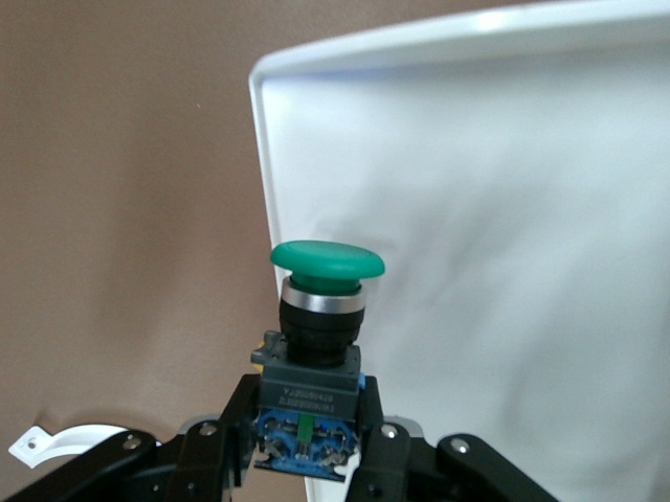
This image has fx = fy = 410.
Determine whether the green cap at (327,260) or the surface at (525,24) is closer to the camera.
The green cap at (327,260).

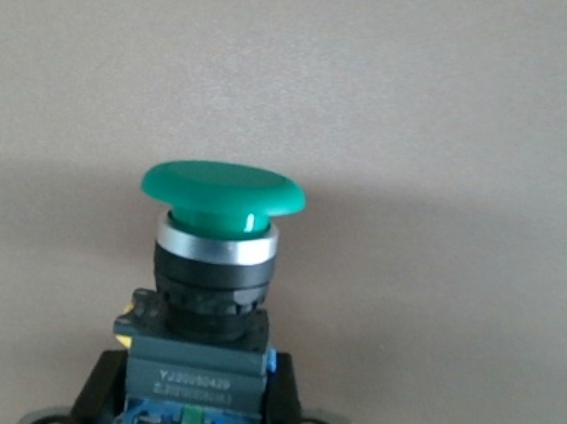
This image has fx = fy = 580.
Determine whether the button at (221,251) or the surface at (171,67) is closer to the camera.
The button at (221,251).

